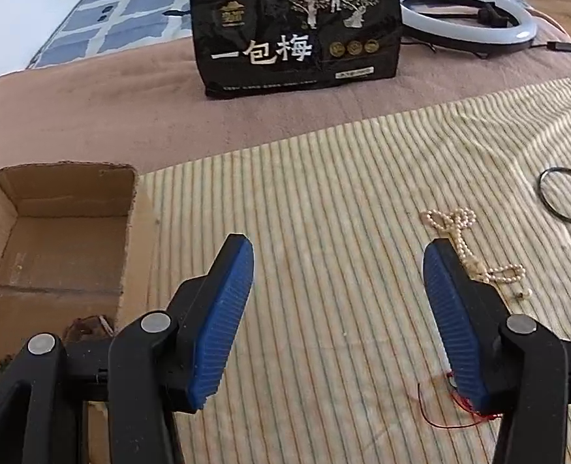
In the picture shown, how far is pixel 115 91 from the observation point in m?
0.481

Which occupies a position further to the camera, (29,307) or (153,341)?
(29,307)

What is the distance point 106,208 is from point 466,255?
307 millimetres

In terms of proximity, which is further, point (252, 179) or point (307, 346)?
point (252, 179)

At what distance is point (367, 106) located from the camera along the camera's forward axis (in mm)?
421

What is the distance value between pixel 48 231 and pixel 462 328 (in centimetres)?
36.4

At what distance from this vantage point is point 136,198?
28.3 centimetres

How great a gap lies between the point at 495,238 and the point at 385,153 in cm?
13.4

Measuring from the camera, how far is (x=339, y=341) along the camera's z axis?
10.73 inches

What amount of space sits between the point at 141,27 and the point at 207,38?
1.047ft

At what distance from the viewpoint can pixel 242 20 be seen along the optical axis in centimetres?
38.9

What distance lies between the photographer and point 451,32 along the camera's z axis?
451 mm

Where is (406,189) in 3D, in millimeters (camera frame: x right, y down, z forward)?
(106, -36, 344)

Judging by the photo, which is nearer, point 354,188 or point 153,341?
point 153,341

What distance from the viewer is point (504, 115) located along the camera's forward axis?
1.283ft

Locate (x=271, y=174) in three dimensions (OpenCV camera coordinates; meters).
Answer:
(-0.013, -0.053, 0.370)

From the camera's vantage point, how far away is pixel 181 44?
53.3 cm
